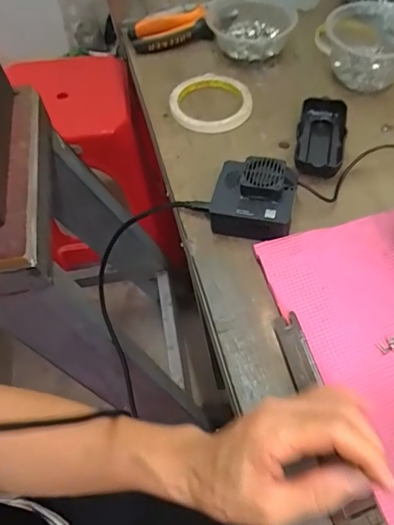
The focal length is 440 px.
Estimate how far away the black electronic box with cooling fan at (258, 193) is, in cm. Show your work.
Edge pixels: (209, 203), (294, 202)
Physical size ≈ 8.4 cm
Apparent size = √((294 - 209)² + (203 - 202)²) = 85 px
Distance = focal length × physical size / apparent size = 440 × 8.4 / 85 = 43.5 cm
